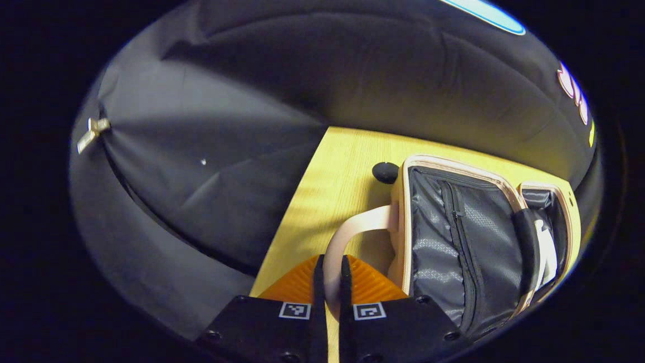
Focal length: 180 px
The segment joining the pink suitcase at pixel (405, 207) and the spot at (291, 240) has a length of 15.7 centimeters.
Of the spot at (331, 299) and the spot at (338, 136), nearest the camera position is the spot at (331, 299).
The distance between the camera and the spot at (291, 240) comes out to 23.6 centimeters.
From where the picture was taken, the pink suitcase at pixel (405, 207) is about 16.9 centimeters away.
